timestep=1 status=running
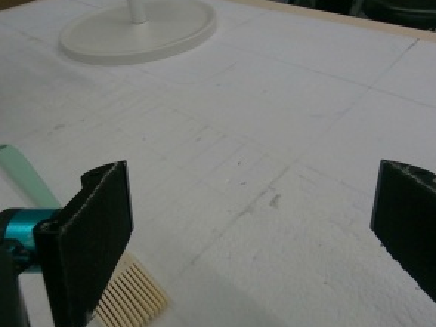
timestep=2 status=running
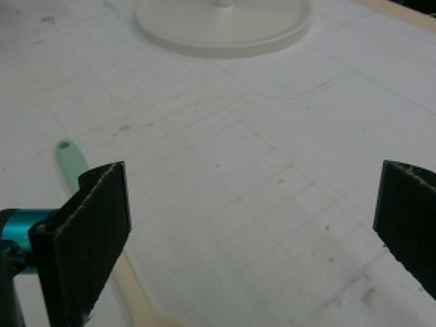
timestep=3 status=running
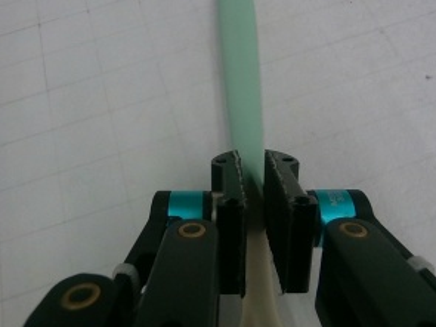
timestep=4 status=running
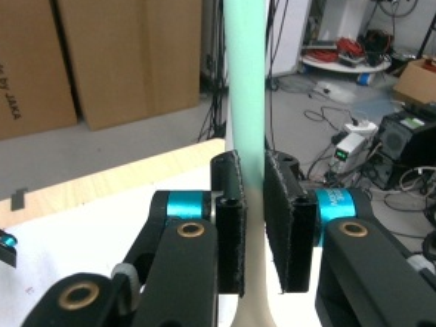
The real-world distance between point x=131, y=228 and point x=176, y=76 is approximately 1.66 m.
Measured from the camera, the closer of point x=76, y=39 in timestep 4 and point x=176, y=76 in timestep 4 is point x=76, y=39 in timestep 4.
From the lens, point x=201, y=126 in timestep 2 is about 0.25 m away.
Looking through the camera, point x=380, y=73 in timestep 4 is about 2.95 m away.
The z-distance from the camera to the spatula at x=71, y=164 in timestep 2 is 0.22 m.
